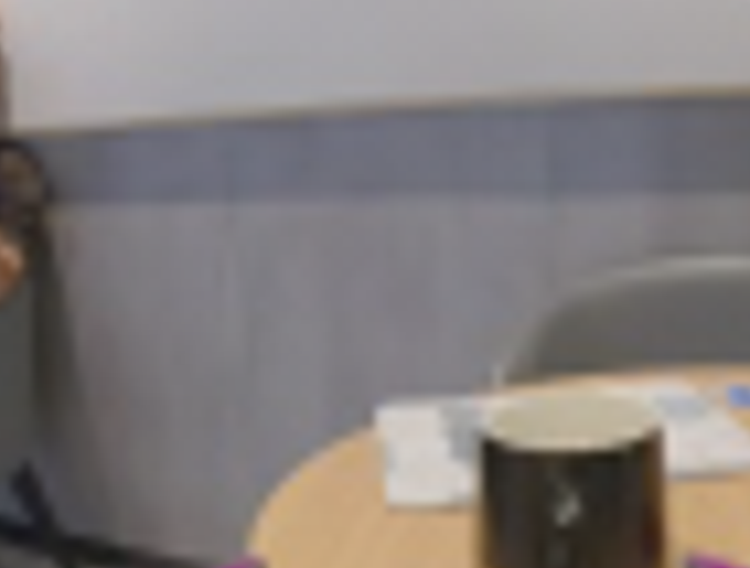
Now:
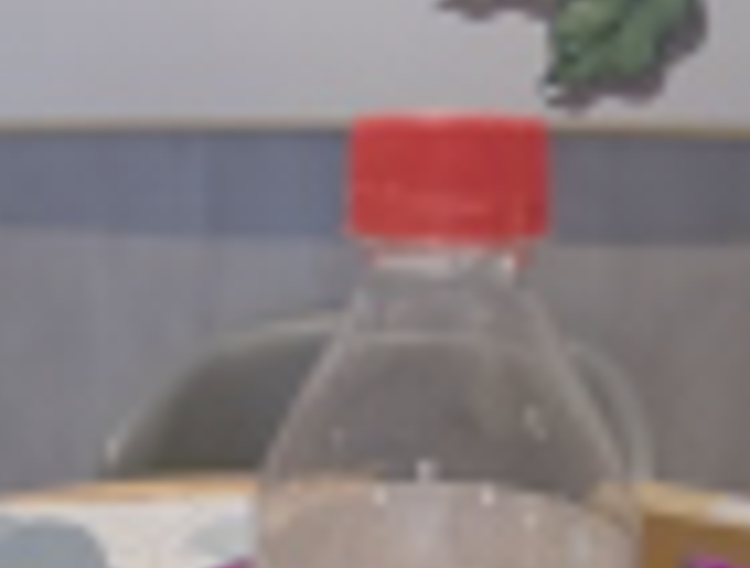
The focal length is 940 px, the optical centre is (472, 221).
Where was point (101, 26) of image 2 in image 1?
[441, 15]
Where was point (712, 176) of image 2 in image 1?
out of view
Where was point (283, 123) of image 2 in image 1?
[615, 93]
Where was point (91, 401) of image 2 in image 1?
[439, 348]
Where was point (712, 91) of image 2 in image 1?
out of view
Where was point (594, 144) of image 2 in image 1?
out of view
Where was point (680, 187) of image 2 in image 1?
out of view
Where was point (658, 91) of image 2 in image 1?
out of view
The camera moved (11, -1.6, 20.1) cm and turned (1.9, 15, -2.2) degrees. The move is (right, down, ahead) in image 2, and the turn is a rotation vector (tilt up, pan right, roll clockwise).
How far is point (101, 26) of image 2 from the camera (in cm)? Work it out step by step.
In image 1: (441, 15)
Lens distortion: too large to triangulate
Depth by eye ~ 131.0 cm
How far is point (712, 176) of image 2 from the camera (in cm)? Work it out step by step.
In image 1: out of view, so can't triangulate
Depth by eye ~ 133.0 cm
